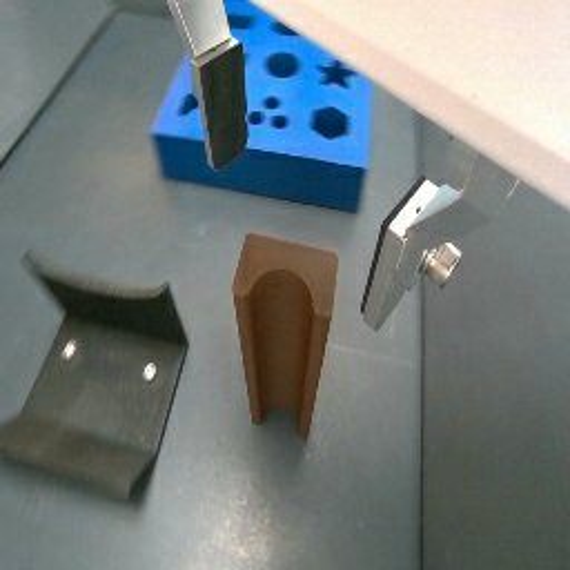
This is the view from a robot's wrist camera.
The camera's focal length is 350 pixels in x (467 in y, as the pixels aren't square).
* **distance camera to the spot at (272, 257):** 0.171 meters.
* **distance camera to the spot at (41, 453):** 0.245 meters.
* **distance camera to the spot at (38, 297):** 0.338 meters.
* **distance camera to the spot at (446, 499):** 0.242 meters.
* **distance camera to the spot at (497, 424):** 0.236 meters.
